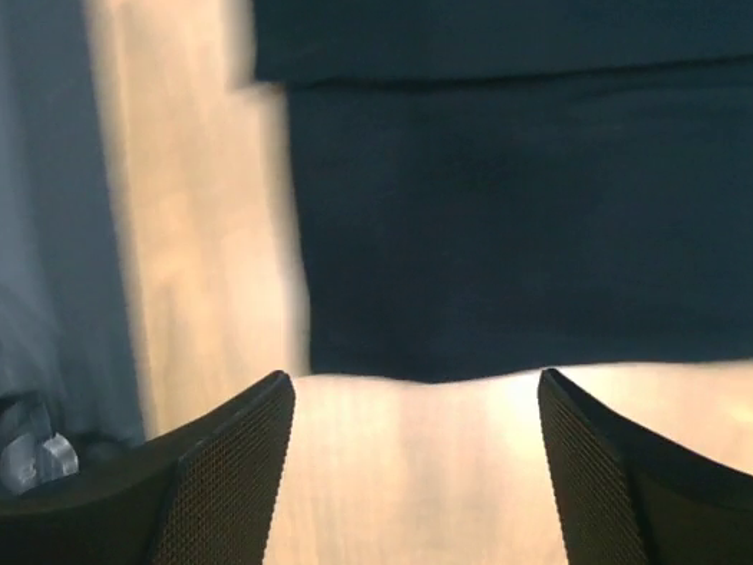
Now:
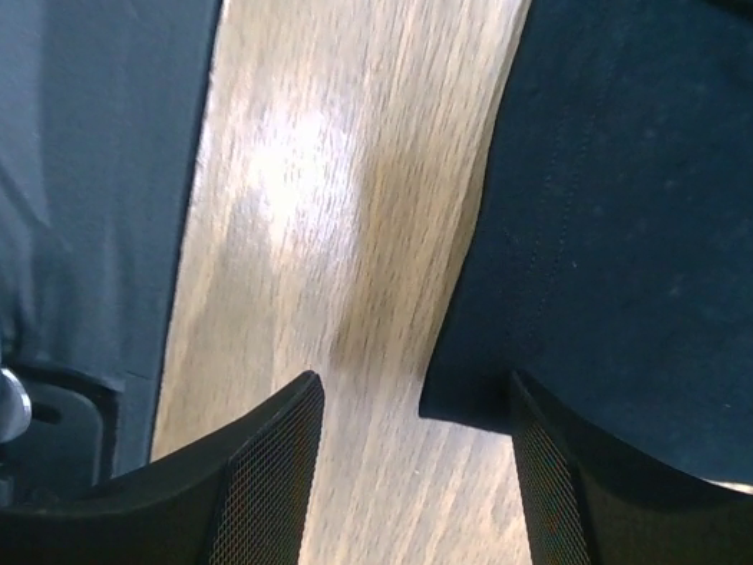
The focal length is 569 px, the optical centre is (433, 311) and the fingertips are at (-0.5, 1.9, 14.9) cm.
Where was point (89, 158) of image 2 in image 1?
[74, 290]
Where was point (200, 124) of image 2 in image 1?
[124, 257]
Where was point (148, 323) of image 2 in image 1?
[135, 383]
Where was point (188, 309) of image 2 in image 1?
[156, 365]
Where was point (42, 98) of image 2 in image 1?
[39, 262]
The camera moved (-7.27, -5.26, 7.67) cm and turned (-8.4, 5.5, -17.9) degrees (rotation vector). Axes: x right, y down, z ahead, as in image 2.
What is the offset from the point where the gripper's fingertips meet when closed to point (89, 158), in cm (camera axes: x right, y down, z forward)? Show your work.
In image 1: (74, 290)
Lens distortion: small
Without the rotation = (74, 290) rotated by (8.4, -5.5, 17.9) degrees = (20, 71)
Disparity in y = 71 - 158 = -87 px
Pixels from centre = 71 - 311 = -240 px
Depth = (focal length * move down - pixels from centre * move ahead) / disparity = (569 * (-5.26) - (-240) * 7.67) / (-87) = (-2992.94 - (-1840.8)) / (-87) = -1152.14 / (-87) = 13.2 cm
Right of the camera = (x - centre x) * depth / focal length = (89 - 433) * 13.2 / 569 = -8.0 cm
Down from the camera = (y - centre y) * depth / focal length = (158 - 311) * 13.2 / 569 = -3.5 cm
From the fingertips = (right, down, depth) - fingertips = (-8.0, -3.5, 13.2) - (-0.5, 1.9, 14.9) = (-7.5, -5.4, -1.7) cm
Would the fingertips close on that exact spot? no
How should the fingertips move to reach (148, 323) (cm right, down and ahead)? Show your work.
In image 1: (135, 383)
Lens distortion: small
Without the rotation = (135, 383) rotated by (8.4, -5.5, 17.9) degrees = (66, 193)
Disparity in y = 193 - 323 = -130 px
Pixels from centre = 193 - 311 = -118 px
Depth = (focal length * move down - pixels from centre * move ahead) / disparity = (569 * (-5.26) - (-118) * 7.67) / (-130) = (-2992.94 - (-905.06)) / (-130) = -2087.88 / (-130) = 16.1 cm
Right of the camera = (x - centre x) * depth / focal length = (148 - 433) * 16.1 / 569 = -8.1 cm
Down from the camera = (y - centre y) * depth / focal length = (323 - 311) * 16.1 / 569 = 0.3 cm
From the fingertips = (right, down, depth) - fingertips = (-8.1, 0.3, 16.1) - (-0.5, 1.9, 14.9) = (-7.6, -1.6, 1.2) cm
Would the fingertips close on that exact spot? no
